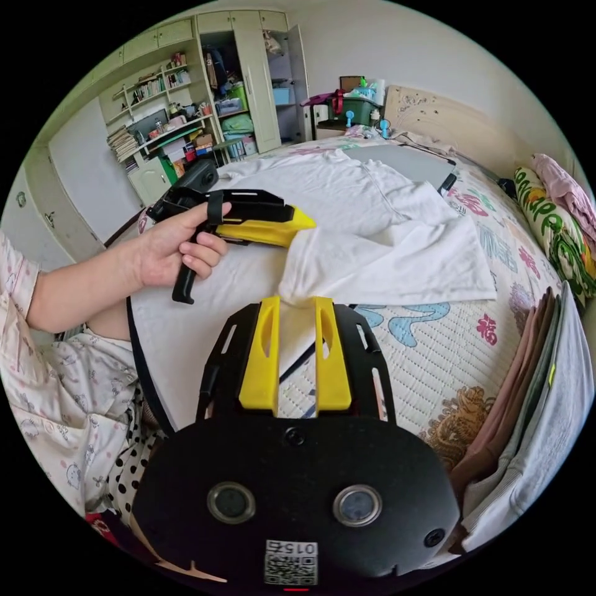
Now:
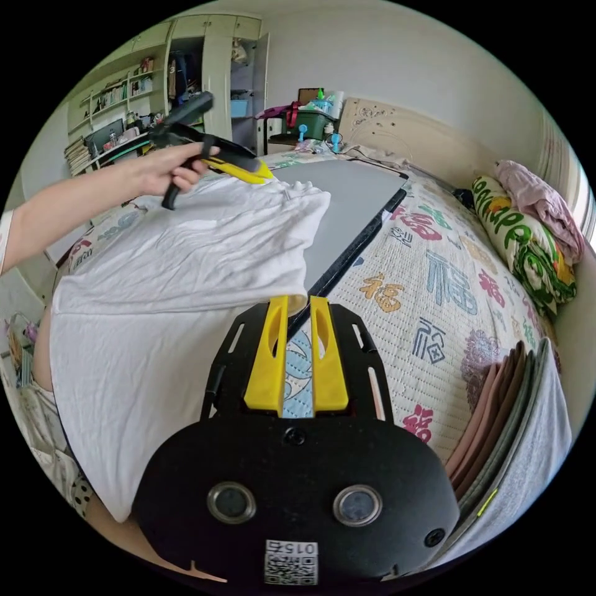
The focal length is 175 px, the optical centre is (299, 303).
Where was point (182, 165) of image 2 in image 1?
moved
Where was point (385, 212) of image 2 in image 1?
[443, 189]
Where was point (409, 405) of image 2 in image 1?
[479, 312]
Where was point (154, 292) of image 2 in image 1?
hidden
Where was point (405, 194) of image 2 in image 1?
[455, 178]
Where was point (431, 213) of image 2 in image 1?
[478, 196]
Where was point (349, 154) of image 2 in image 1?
[399, 139]
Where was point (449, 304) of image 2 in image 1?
[496, 259]
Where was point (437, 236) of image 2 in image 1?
[485, 214]
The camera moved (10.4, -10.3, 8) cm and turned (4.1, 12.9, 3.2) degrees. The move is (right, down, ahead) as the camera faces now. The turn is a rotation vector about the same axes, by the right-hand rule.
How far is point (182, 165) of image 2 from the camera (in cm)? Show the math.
Same point in image 1: it moved, so can't triangulate
Depth by eye ≈ 19.4 cm
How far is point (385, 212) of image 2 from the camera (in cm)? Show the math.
Same point in image 1: (443, 189)
Lens distortion: too large to triangulate
Depth by eye ≈ 40.9 cm
